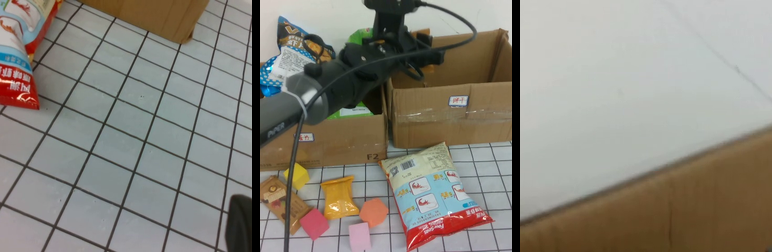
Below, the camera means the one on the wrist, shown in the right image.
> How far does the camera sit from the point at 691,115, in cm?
Maybe 23 cm.
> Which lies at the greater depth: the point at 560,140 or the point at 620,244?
The point at 620,244 sits farther back.
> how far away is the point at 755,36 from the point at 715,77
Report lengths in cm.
About 2 cm.
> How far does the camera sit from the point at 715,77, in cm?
Depth: 23 cm.
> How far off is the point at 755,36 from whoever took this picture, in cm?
It's about 23 cm away.
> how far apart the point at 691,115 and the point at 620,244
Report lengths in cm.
Roughly 6 cm in a straight line.
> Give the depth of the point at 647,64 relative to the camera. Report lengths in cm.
Estimated at 21 cm.
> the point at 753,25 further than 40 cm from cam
No.
